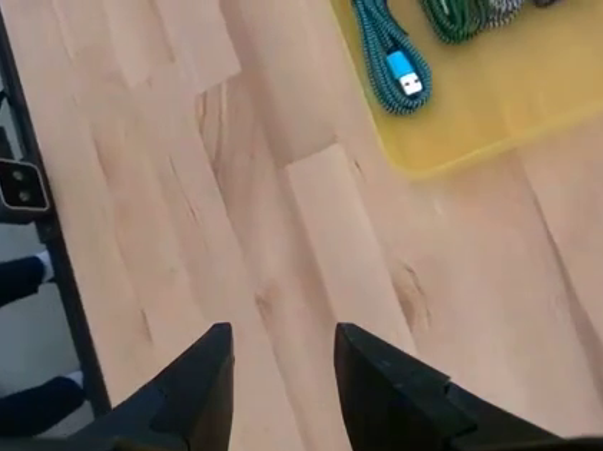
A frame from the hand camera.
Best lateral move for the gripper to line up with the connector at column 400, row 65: right.
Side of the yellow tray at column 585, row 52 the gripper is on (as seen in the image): left
